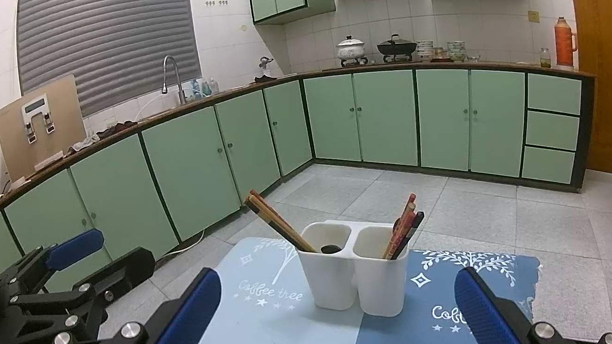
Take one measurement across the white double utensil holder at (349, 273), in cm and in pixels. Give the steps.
Real size ≈ 14.2 cm
Opposite edges: (300, 262), (405, 272)
Size in pixels = √((405 − 300)² + (272 − 262)²) = 105 px
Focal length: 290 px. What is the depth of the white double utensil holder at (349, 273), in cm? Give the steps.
Distance from the camera = focal length × real size / size in pixels = 290 × 14.2 / 105 = 39.2 cm
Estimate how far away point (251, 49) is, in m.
2.324
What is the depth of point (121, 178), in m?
1.145
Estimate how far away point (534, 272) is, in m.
0.436
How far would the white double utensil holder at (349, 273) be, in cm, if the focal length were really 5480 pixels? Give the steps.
Distance from the camera = focal length × real size / size in pixels = 5480 × 14.2 / 105 = 741.1 cm
